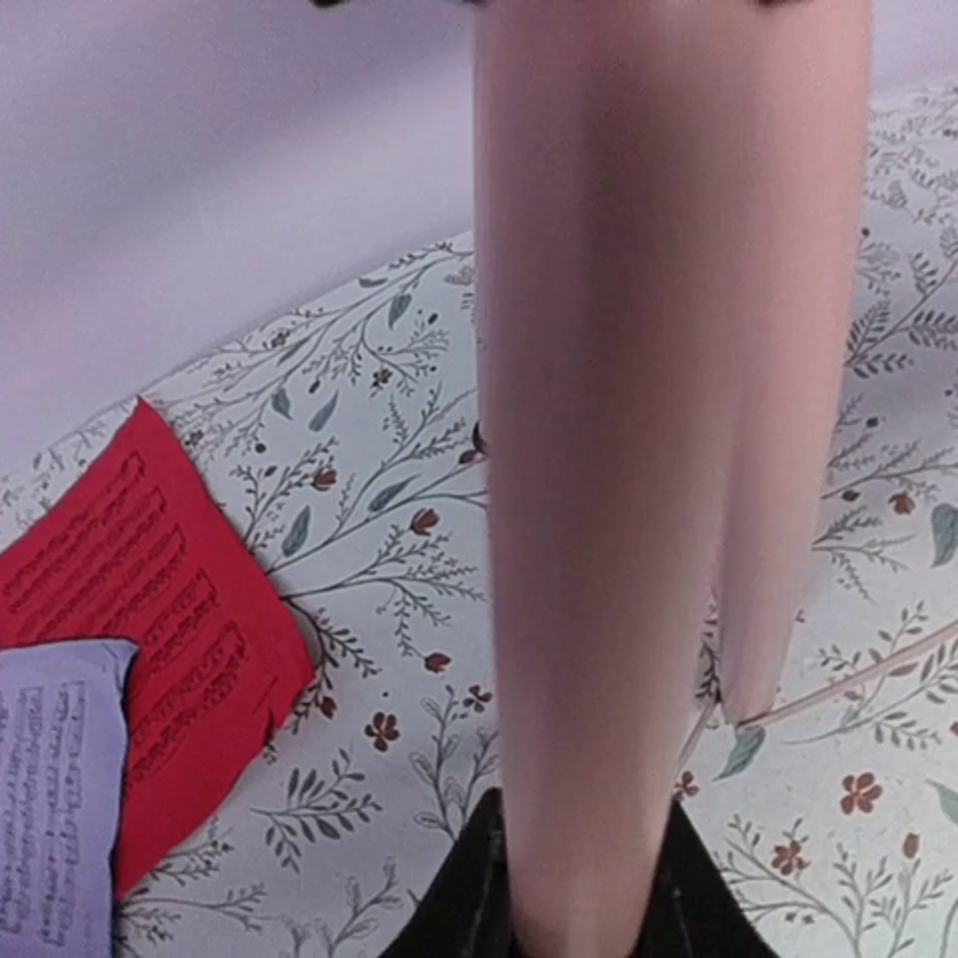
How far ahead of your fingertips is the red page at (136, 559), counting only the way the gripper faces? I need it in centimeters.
23.6
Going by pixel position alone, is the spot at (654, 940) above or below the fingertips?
below
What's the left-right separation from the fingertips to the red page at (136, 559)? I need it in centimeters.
left by 27.3
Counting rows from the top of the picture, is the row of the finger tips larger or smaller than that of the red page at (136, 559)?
larger
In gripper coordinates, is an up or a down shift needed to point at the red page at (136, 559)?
down
